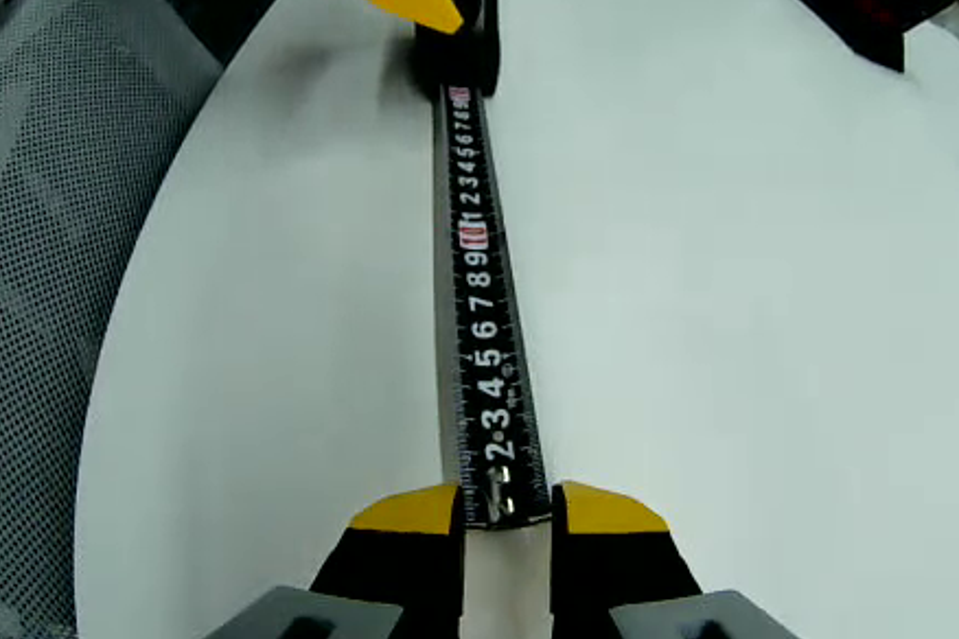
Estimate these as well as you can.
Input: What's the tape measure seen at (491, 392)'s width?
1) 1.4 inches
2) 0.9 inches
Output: 2
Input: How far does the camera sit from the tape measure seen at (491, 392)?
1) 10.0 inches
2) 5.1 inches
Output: 2
